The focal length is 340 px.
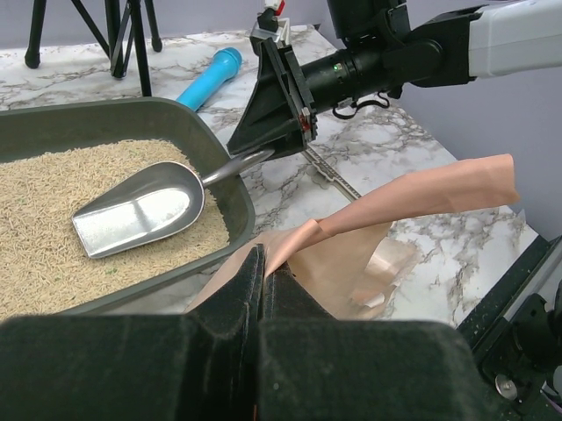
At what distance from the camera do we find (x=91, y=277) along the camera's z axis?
1.169 feet

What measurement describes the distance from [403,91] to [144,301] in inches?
27.61

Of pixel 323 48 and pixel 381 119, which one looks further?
pixel 323 48

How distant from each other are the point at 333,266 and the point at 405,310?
0.35 meters

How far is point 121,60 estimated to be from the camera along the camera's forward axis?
20.56 inches

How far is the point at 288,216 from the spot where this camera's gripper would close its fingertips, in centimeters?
34.3

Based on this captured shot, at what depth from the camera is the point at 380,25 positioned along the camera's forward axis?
32.9 cm

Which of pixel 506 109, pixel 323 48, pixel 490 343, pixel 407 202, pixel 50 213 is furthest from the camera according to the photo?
pixel 323 48

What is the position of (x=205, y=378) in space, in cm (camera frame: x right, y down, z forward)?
(-1.1, 2.3, 4.8)

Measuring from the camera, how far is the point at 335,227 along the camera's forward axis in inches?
5.02

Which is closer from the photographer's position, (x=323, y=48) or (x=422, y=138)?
(x=422, y=138)

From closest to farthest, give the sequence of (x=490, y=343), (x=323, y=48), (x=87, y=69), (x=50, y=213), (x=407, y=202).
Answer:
(x=407, y=202), (x=50, y=213), (x=490, y=343), (x=87, y=69), (x=323, y=48)

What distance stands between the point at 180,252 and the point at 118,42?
1.057ft

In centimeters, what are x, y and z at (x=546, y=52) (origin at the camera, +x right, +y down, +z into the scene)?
(20.6, -12.7, 26.6)

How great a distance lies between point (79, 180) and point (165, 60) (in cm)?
31.2

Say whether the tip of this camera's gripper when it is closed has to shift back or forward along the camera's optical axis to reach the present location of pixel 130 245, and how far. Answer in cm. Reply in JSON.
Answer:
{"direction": "forward", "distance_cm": 21.6}

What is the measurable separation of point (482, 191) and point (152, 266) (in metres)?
0.35

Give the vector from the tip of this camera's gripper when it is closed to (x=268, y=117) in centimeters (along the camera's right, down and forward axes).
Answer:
(-1.0, -12.1, 21.1)

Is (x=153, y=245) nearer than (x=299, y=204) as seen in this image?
Yes

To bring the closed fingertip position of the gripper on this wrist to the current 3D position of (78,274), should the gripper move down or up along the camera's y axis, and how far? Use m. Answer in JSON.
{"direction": "down", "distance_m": 0.044}

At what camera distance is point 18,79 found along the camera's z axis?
1.612 feet

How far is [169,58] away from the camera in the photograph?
2.039 feet

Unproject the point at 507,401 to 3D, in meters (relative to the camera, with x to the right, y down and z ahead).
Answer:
(0.275, 0.229, 0.417)

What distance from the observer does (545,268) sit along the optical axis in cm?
59.0

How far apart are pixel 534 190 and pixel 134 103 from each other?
0.73 metres

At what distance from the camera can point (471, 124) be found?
703mm

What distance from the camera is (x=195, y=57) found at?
64.5 cm
